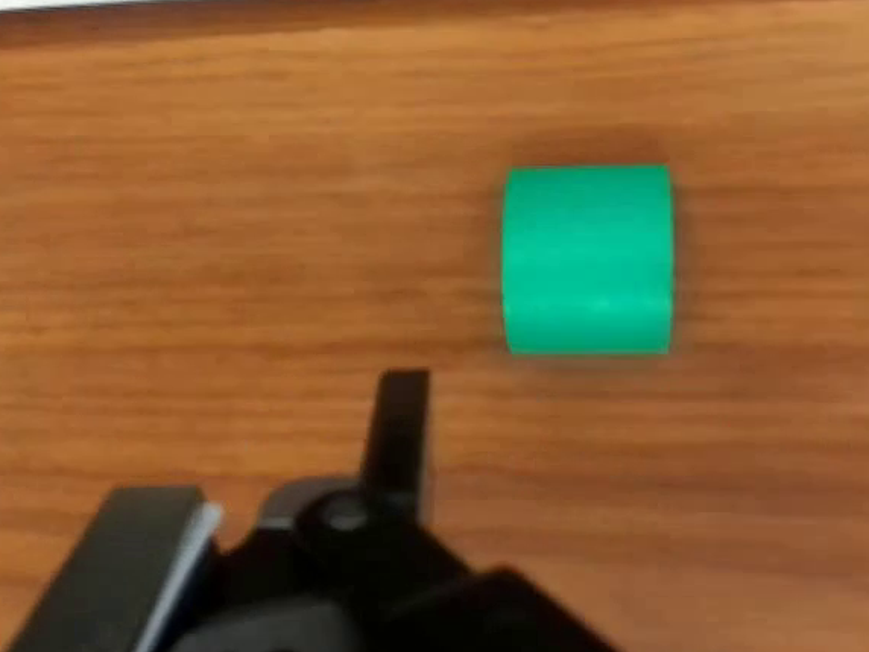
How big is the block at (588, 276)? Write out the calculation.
True size ~ 3.4 cm
Opposite edges: (588, 164), (588, 354)
Size in pixels = 354 - 164 = 190 px
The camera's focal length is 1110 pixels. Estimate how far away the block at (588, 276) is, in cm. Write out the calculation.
Distance from the camera = focal length * true size / size in pixels = 1110 * 3.4 / 190 = 19.9 cm
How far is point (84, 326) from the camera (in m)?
0.227
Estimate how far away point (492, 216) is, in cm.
21.2
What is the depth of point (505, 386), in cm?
22.0
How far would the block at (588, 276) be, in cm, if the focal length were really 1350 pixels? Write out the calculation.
Distance from the camera = focal length * true size / size in pixels = 1350 * 3.4 / 190 = 24.2 cm
